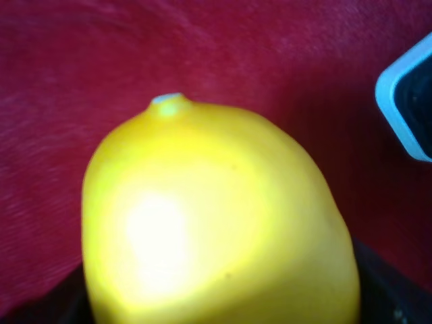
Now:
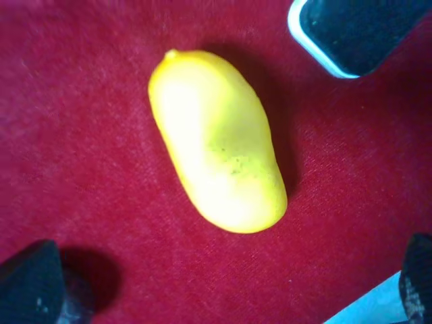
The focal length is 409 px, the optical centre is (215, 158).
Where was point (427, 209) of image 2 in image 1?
out of view
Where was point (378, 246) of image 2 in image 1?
out of view
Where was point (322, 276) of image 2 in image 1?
out of view
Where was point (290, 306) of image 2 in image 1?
out of view
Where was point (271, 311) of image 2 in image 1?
out of view
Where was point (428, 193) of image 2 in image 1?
out of view
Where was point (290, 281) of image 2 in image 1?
out of view
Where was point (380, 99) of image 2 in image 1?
out of view
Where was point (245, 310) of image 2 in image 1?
out of view
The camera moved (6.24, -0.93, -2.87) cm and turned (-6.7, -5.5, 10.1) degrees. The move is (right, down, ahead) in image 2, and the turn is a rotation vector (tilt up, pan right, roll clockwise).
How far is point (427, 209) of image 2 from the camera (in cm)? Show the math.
Match in image 1: out of view, so can't triangulate
Depth by eye: about 27.3 cm
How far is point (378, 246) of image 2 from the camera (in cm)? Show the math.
Match in image 1: out of view, so can't triangulate
Depth by eye: about 27.5 cm
